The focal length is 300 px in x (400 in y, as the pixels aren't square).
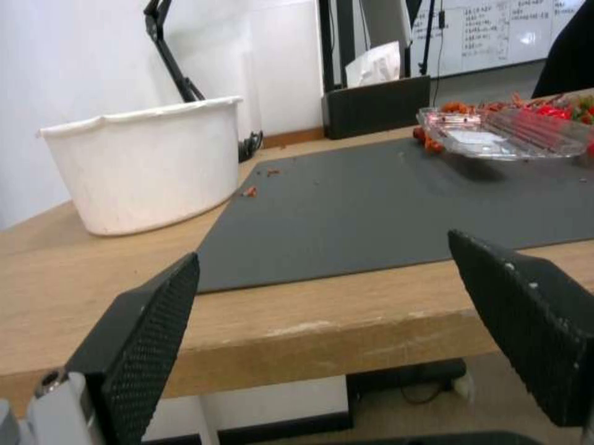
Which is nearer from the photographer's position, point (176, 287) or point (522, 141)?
point (176, 287)

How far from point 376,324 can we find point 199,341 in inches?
3.63

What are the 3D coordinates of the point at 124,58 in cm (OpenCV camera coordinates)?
(-42.4, -30.8, 73.5)

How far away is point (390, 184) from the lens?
1.078 ft

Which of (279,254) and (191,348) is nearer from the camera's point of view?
(191,348)

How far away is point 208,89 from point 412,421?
1006 mm

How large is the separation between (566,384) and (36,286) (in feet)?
1.123

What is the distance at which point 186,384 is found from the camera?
0.523ft

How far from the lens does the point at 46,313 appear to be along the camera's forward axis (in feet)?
0.703

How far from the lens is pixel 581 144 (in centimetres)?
24.9

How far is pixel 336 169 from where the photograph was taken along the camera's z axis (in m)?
0.429

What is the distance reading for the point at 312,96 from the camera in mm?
735

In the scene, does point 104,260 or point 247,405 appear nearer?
point 104,260

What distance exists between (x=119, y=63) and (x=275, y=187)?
592mm

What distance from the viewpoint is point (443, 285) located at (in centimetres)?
16.5

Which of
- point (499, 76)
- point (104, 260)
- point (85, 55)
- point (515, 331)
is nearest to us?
point (515, 331)

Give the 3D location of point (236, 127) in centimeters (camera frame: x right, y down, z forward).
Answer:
(-7.7, -9.3, 38.4)

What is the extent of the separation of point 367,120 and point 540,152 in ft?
1.398

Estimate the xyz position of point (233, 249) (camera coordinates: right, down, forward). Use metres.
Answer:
(-0.052, 0.015, 0.249)

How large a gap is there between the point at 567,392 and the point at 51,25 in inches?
39.26

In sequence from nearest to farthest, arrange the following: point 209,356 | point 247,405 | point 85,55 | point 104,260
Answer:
point 209,356 → point 104,260 → point 85,55 → point 247,405

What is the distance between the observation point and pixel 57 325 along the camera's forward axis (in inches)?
7.76

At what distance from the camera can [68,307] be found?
216mm
